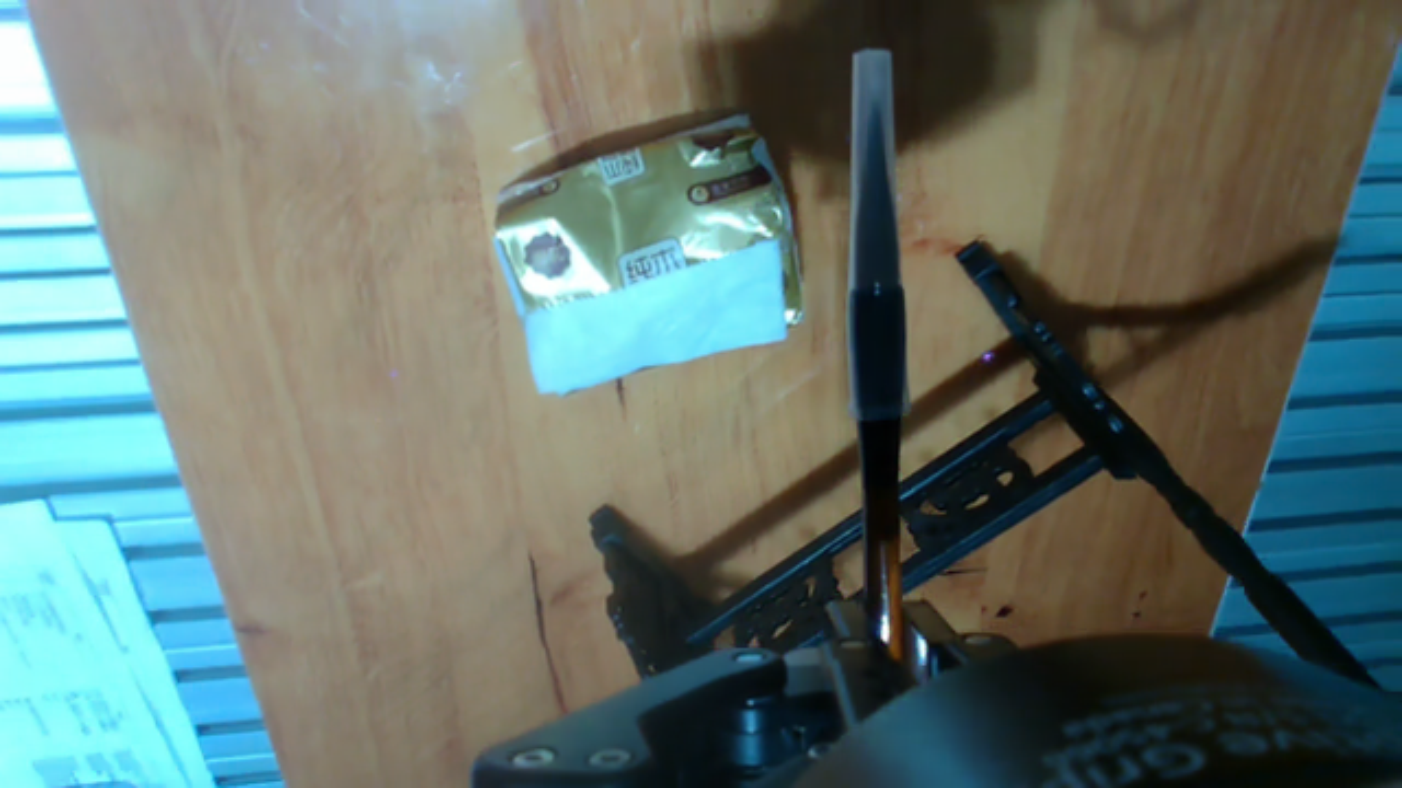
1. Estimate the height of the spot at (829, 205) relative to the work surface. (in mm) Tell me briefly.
Its height is 0 millimeters.
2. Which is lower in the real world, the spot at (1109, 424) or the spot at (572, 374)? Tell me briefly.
It's the spot at (572, 374).
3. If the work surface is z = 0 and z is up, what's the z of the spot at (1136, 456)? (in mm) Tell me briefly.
It's 137 millimeters up.
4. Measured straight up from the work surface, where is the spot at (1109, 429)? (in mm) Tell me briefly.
Its height is 119 millimeters.
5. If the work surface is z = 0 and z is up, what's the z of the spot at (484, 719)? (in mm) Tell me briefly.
Its height is 0 millimeters.
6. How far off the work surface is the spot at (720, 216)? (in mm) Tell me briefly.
Its height is 60 millimeters.
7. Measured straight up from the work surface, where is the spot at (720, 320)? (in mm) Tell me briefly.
It's 56 millimeters up.
